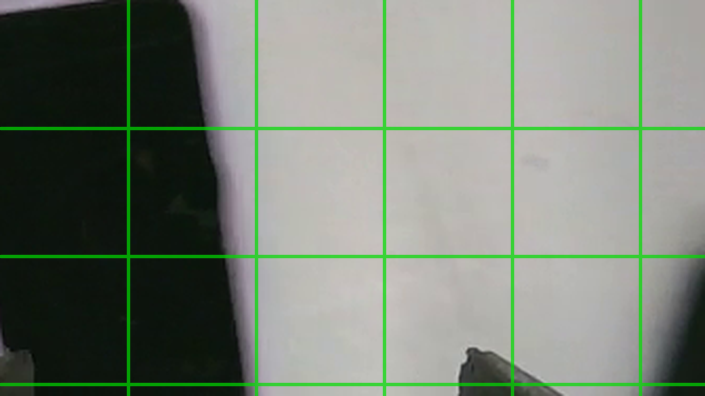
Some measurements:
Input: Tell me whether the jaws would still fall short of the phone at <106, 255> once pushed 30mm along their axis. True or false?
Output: True.
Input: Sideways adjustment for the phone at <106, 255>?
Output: 39mm to the left.
